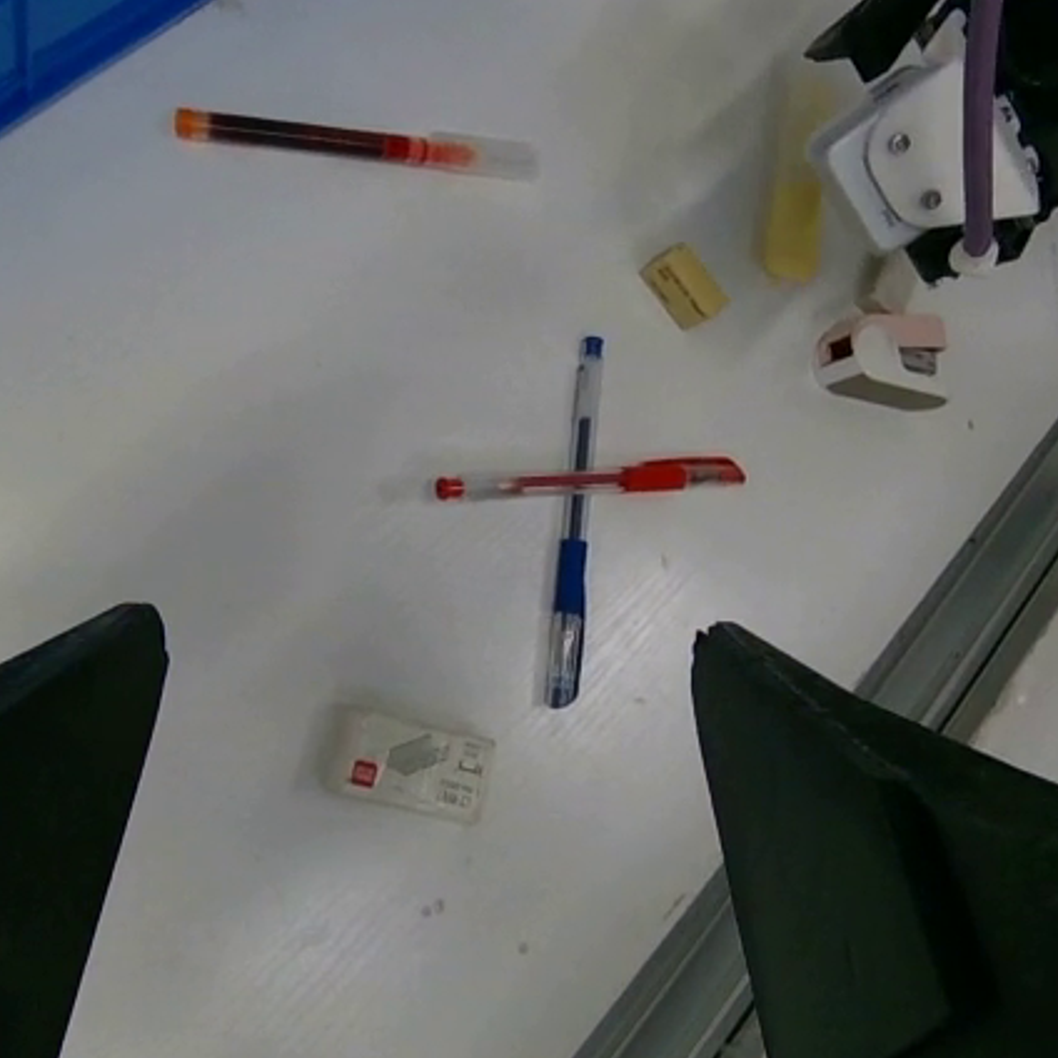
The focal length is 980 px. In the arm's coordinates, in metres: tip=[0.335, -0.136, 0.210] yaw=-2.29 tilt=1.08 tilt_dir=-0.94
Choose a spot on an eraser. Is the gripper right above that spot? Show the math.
Eraser: at (679, 283)
Spot straight below the gripper: (219, 663)
Error right in the image ≈ 0.176 m
Error up in the image ≈ 0.158 m
Image right, in the arm's axes = (cos(yaw), sin(yaw)) = (cos(-2.29), sin(-2.29)) = (-0.659, -0.752)
Image up, in the arm's axes = (-sin(yaw), cos(yaw)) = (0.752, -0.659)
Move = error right × image right + error up × image up = 0.176 × (-0.659, -0.752) + 0.158 × (0.752, -0.659) = (0.003, -0.236) m
New position = tip + move = (0.335, -0.136) + (0.003, -0.236) = (0.338, -0.372) m
Distance to move = √(0.003² + (-0.236)²) = 0.236 m
Lined up (within 0.02 m)? 0.236 ≥ 0.02, so no
